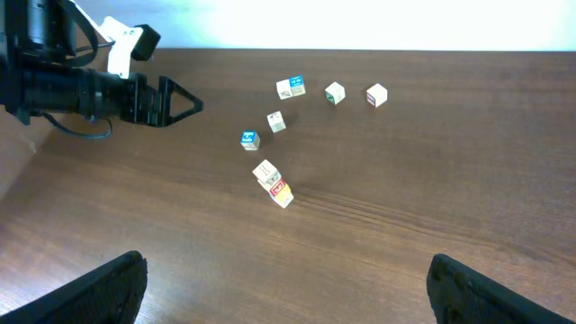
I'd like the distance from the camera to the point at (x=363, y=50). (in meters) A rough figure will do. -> 0.71 m.
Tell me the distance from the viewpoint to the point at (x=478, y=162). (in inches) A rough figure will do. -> 20 in.
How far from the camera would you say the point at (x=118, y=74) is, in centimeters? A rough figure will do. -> 38 cm.
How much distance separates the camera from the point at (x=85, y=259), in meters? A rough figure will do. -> 0.61 m.
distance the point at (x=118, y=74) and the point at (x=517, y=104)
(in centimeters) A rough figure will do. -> 67 cm.
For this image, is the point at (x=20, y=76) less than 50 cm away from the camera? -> Yes.
